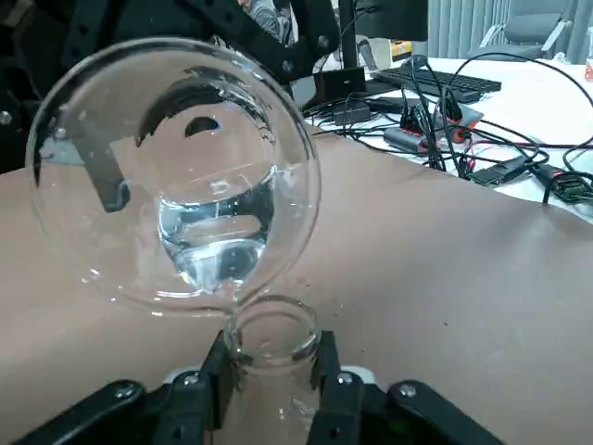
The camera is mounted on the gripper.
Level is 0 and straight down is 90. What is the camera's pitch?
approx. 31 degrees

